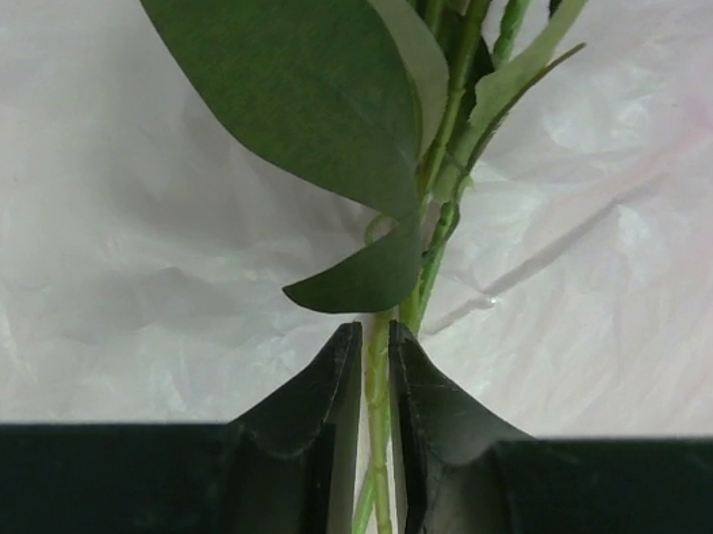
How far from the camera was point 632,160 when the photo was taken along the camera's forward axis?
0.15 metres

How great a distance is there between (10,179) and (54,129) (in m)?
0.02

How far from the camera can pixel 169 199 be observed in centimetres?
13.7

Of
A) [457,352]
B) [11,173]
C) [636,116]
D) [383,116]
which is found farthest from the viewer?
[457,352]

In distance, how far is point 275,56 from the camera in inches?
3.64

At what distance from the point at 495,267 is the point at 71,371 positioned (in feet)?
0.43

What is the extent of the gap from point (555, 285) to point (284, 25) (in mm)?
123

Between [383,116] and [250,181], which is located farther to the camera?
[250,181]

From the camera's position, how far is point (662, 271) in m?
0.18

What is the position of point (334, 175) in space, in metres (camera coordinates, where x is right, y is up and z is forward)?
(-0.004, 0.018, 0.106)

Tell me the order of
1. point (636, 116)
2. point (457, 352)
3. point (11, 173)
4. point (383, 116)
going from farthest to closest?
1. point (457, 352)
2. point (636, 116)
3. point (11, 173)
4. point (383, 116)

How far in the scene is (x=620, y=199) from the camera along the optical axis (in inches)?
6.34

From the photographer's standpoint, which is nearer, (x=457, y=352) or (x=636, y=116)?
(x=636, y=116)

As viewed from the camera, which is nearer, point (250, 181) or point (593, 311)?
point (250, 181)

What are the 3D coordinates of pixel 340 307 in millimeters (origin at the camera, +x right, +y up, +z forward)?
(-4, -9, 117)

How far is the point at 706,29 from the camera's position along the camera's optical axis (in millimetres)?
139

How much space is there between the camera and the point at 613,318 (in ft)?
0.60

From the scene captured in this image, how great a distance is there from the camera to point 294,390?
3.79 inches

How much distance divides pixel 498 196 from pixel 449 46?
5.2cm

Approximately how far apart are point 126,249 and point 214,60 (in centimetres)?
6.9

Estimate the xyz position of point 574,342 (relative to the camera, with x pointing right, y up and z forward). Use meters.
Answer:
(0.078, -0.027, 0.187)

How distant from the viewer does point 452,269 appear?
0.16 m

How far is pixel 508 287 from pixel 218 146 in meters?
0.10
